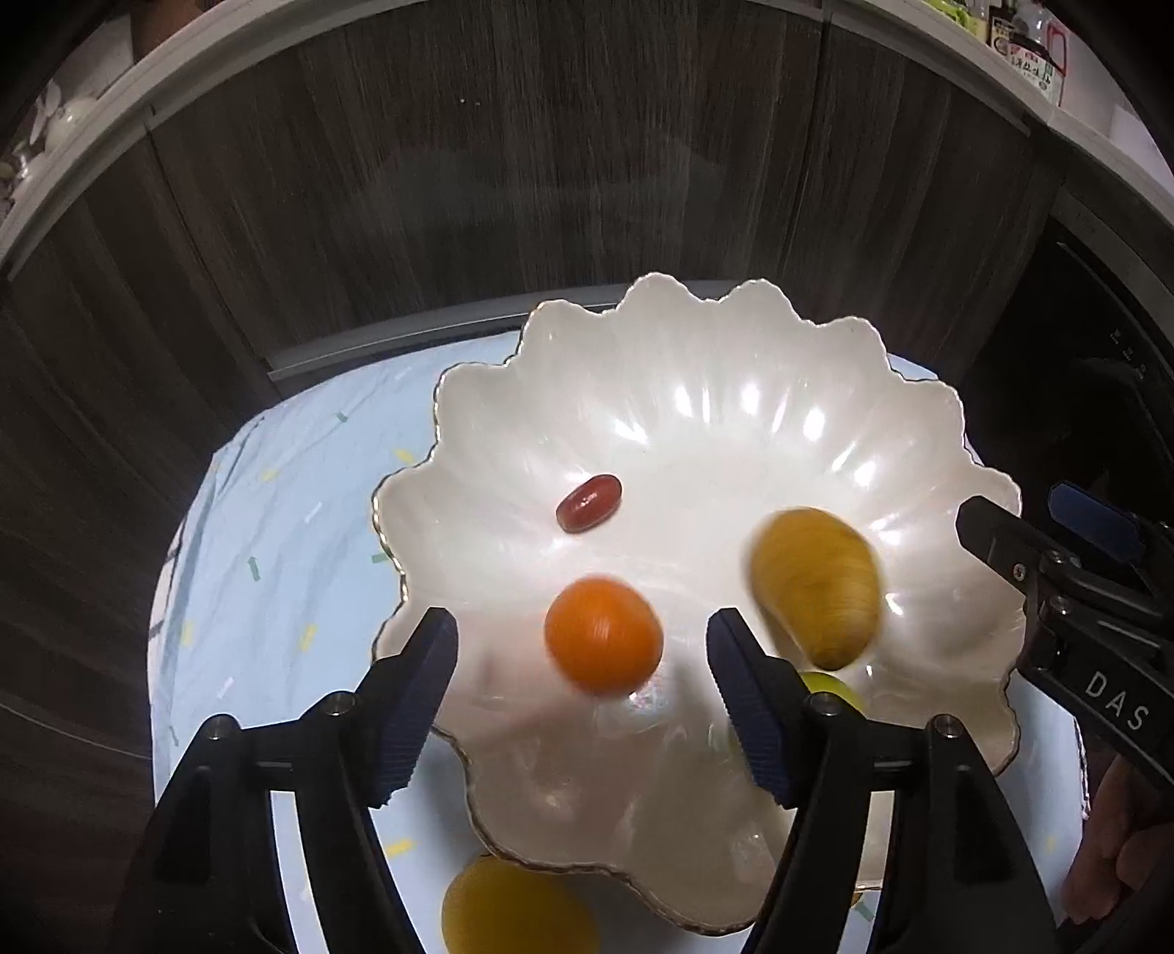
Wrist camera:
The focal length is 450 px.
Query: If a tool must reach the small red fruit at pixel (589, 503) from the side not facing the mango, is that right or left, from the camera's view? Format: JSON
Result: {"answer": "left"}
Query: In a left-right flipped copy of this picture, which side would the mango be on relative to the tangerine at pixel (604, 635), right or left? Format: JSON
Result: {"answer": "left"}
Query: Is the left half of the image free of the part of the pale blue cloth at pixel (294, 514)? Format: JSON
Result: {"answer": "no"}
